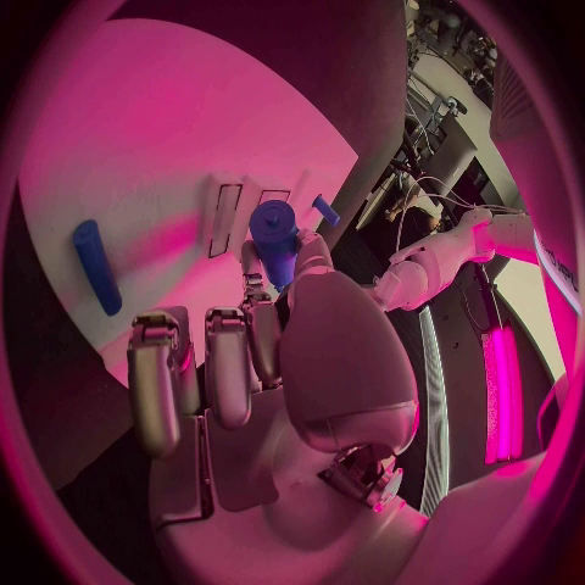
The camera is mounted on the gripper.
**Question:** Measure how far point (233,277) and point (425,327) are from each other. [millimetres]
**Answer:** about 3580 millimetres

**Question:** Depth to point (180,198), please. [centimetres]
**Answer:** about 8.5 centimetres

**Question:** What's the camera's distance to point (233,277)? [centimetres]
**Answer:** about 20.4 centimetres

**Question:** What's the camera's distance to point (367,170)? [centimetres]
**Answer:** about 35.0 centimetres

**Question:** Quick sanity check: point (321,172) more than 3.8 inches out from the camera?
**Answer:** yes

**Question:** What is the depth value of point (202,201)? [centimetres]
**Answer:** about 10.0 centimetres

